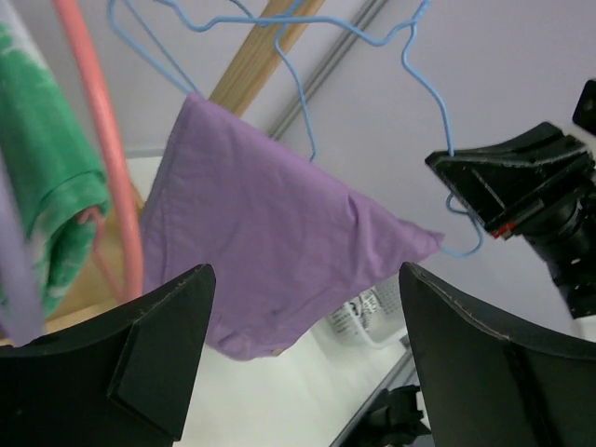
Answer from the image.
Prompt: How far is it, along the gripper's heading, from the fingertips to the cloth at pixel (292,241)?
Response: 13.4 cm

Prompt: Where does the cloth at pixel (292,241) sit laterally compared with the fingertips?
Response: left: 1.2 cm

